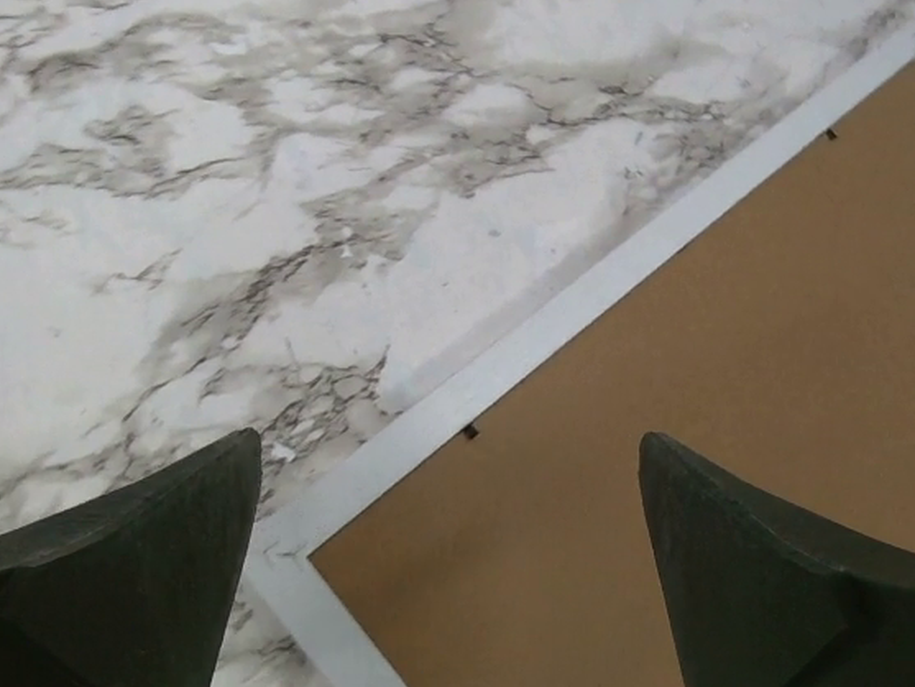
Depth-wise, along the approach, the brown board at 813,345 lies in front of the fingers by 4.4 inches.
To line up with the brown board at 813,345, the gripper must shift right.
